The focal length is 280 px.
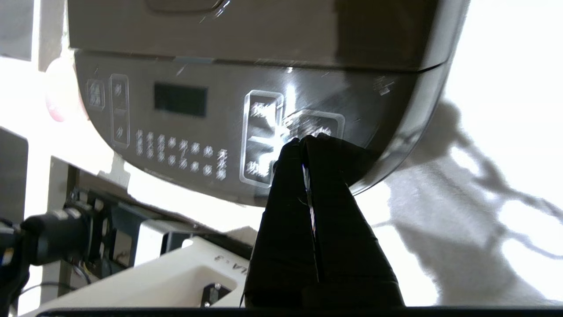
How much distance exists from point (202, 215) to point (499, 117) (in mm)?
373

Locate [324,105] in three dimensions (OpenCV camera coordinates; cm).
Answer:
(1.8, -2.4, 12.5)

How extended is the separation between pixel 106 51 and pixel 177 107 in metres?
0.07

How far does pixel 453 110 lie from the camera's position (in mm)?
252

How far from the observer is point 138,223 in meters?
0.47

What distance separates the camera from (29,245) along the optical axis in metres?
0.43

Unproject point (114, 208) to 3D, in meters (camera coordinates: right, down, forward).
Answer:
(-0.306, 0.085, 0.503)

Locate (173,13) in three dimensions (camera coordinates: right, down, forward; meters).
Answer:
(-0.061, -0.080, 0.153)

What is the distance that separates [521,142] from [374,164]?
0.19 m

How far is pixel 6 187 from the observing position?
0.97 metres

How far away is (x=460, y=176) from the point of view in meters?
0.26

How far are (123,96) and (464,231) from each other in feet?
0.98

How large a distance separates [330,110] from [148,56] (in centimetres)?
11.8

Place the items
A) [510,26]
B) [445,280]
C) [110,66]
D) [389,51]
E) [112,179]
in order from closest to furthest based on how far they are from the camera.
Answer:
[389,51] → [110,66] → [510,26] → [445,280] → [112,179]

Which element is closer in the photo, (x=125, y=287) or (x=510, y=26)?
(x=510, y=26)

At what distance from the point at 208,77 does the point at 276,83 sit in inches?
1.62

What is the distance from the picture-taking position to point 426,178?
0.878ft

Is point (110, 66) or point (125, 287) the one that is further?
point (125, 287)

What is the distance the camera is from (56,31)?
1.862 feet

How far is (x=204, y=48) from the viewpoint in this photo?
147 mm

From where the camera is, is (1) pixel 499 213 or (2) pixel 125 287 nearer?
(1) pixel 499 213

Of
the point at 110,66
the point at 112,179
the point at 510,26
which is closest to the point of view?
the point at 110,66

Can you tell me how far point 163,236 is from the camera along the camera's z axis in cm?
43.2
